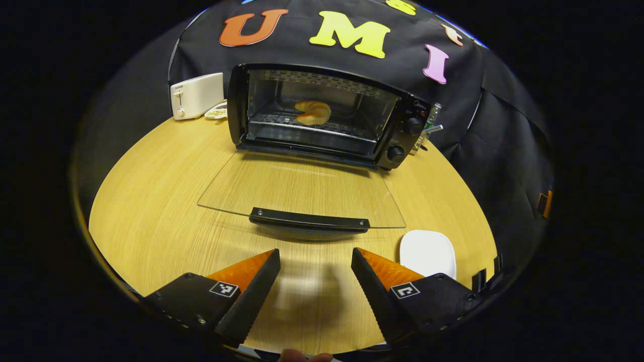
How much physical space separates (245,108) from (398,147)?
27.5cm

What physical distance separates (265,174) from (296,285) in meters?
0.19

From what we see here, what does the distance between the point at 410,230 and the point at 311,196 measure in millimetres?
170

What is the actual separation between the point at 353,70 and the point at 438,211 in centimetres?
67.4

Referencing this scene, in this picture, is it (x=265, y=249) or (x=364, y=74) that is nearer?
(x=265, y=249)

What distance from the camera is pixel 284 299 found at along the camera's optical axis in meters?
0.12

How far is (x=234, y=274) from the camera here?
0.09 metres

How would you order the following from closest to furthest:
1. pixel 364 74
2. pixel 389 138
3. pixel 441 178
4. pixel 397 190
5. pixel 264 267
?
pixel 264 267 → pixel 389 138 → pixel 397 190 → pixel 441 178 → pixel 364 74

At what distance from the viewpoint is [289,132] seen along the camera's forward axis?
0.871 feet

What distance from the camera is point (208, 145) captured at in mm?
279

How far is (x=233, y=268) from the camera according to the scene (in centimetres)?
9.4

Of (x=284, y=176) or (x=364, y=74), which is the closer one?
(x=284, y=176)

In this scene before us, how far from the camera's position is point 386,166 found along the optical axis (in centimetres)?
29.6

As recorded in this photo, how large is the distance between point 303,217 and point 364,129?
0.877ft

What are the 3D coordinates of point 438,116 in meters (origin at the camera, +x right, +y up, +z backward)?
(0.653, 0.433, -0.633)

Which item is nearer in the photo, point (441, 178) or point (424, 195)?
point (424, 195)

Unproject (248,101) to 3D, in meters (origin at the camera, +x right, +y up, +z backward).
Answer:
(-0.119, 0.156, -0.212)

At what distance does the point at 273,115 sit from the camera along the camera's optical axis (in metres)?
0.30

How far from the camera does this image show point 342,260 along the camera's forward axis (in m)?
0.17

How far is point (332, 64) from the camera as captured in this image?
490mm

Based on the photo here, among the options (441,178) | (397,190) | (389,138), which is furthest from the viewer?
(441,178)

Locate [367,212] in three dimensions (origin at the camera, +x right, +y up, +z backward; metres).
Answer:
(0.070, -0.048, -0.233)

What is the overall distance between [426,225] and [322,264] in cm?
19.6
